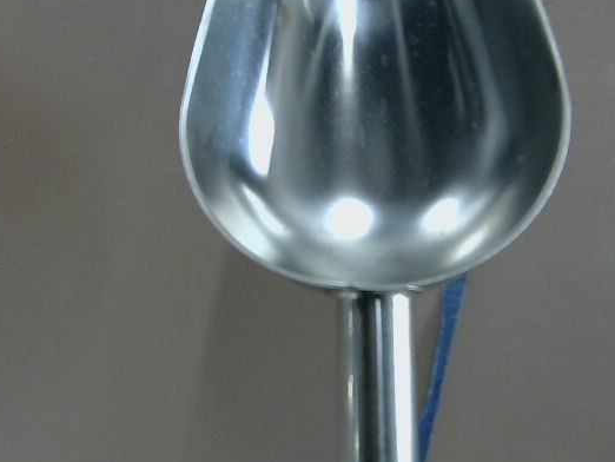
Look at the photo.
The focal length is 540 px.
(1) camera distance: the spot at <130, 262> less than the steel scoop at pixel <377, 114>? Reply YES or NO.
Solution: NO.
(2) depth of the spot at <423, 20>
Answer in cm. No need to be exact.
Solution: Approximately 17 cm.
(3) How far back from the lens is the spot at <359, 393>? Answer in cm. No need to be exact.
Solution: Approximately 11 cm.
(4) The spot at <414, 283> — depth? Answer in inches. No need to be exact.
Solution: Approximately 5 in.
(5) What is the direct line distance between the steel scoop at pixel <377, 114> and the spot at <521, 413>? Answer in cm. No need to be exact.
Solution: Approximately 16 cm.
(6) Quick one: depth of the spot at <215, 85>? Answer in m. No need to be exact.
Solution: Approximately 0.15 m.
